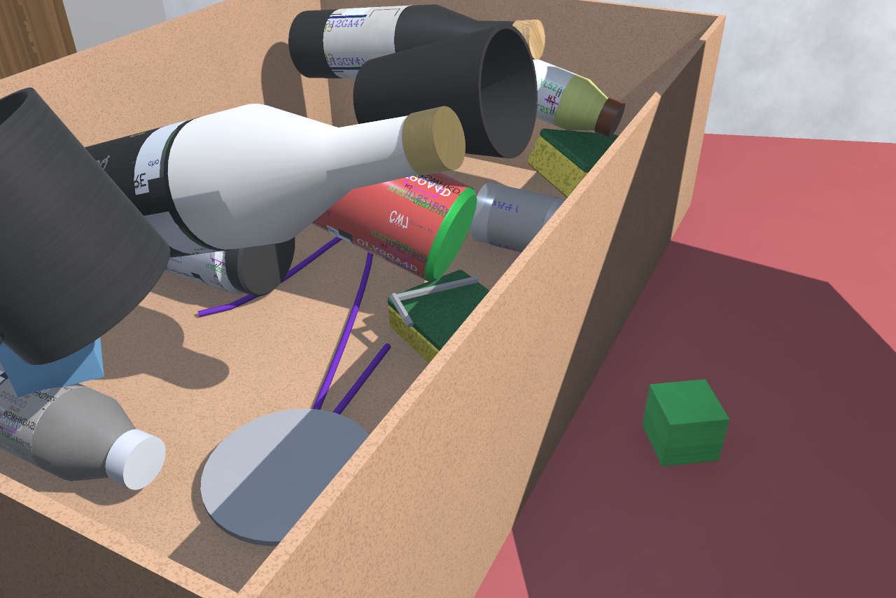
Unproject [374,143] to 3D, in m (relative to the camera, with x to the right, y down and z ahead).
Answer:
(-0.035, -0.074, 0.374)

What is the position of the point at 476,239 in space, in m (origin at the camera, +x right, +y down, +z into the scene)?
(0.024, -0.050, 0.653)

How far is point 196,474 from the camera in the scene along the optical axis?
1.495ft

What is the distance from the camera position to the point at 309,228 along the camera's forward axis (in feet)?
2.27

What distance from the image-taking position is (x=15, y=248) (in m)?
0.34

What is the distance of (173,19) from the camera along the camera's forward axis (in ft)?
2.08

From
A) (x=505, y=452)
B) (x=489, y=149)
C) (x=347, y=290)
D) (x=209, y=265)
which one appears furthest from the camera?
(x=347, y=290)

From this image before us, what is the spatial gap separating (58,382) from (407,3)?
486 mm

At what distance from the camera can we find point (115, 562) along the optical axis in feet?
0.70

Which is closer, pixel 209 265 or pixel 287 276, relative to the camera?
pixel 209 265

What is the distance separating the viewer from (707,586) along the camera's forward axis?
0.40m

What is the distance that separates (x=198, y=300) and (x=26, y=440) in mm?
192

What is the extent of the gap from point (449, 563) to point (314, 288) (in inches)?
12.53

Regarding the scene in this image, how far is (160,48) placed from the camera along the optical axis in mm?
628

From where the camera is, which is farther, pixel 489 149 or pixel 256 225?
pixel 489 149

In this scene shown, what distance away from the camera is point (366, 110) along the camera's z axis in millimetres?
550

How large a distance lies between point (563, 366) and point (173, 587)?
27.1cm
